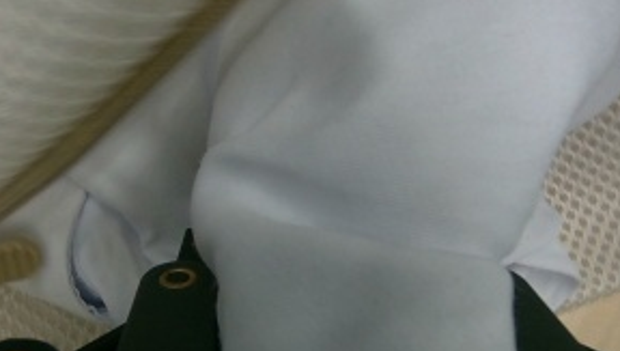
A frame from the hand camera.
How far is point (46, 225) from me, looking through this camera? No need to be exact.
13 centimeters

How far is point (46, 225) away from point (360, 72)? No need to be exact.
10 centimeters

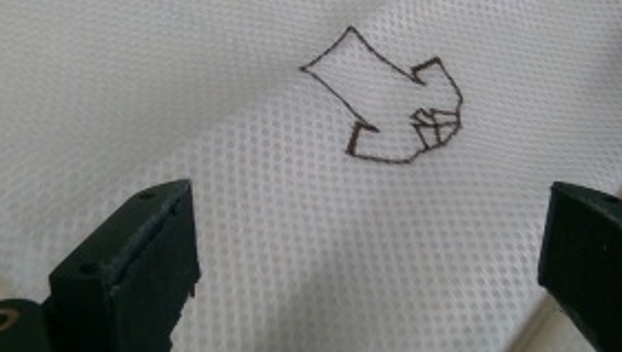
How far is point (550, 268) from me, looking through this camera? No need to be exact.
9 centimeters

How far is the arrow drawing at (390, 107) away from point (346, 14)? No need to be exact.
5 centimeters

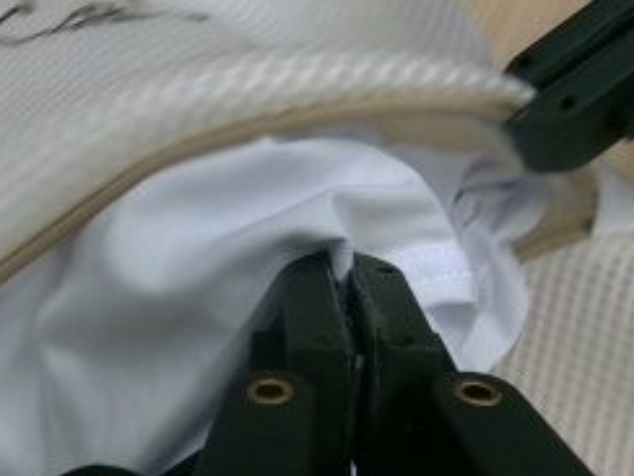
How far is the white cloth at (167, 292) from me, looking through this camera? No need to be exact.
9 centimeters

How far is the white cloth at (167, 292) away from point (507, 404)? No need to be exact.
5 centimeters

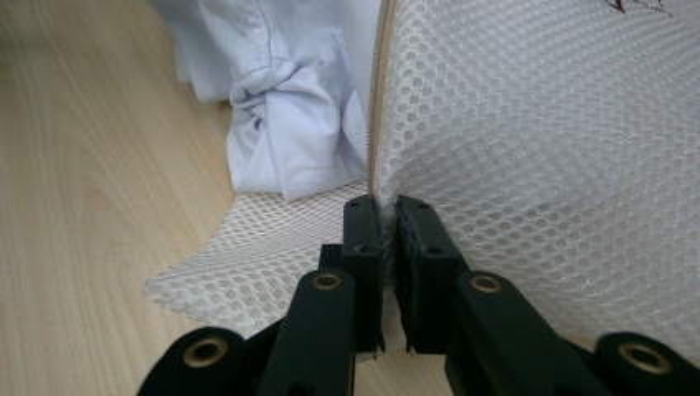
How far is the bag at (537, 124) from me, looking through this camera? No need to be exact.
12 centimeters

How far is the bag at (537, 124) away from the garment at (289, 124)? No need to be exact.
9 centimeters

